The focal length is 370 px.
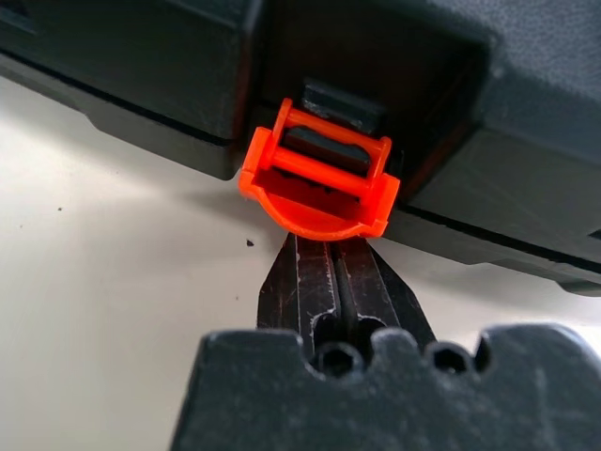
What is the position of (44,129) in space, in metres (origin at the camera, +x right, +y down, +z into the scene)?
(-0.071, -0.026, 0.104)

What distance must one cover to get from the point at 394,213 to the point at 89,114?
76 mm

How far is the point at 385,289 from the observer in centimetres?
6.9

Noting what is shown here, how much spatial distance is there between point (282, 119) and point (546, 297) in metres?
0.100

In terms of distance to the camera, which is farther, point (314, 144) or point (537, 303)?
point (537, 303)

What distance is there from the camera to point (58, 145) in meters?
0.104

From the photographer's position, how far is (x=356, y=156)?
68 millimetres

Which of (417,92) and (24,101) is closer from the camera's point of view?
(417,92)

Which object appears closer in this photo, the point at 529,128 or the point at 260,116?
the point at 529,128

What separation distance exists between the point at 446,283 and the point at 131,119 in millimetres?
92

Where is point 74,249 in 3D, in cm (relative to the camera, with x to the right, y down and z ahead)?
(-5.8, 0.7, 9.7)

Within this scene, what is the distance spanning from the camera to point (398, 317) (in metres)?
0.064

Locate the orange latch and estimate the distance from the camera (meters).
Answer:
(320, 178), 0.069 meters

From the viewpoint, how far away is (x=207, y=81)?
0.200ft

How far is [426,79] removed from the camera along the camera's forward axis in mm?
61

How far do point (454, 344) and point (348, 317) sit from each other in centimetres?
1.7

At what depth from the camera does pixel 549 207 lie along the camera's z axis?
0.216 feet

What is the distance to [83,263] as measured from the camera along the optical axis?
96mm
